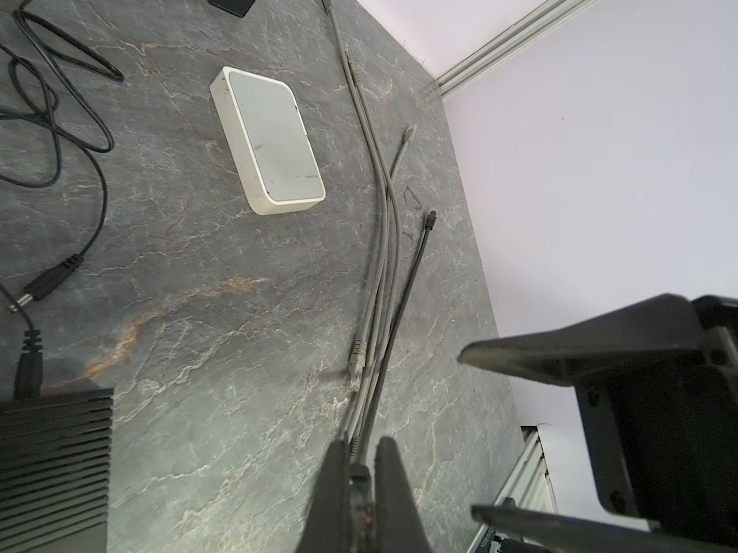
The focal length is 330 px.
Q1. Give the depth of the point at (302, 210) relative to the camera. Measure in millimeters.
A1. It's about 302 mm away.

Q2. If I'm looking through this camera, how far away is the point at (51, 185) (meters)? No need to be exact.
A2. It's about 0.16 m away.

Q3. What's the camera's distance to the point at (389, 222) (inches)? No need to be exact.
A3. Somewhere near 16 in.

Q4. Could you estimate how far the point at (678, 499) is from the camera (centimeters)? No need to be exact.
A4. 13 cm or so.

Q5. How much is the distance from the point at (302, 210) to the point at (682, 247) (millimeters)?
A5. Looks like 617 mm.

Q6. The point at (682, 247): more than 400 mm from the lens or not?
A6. yes

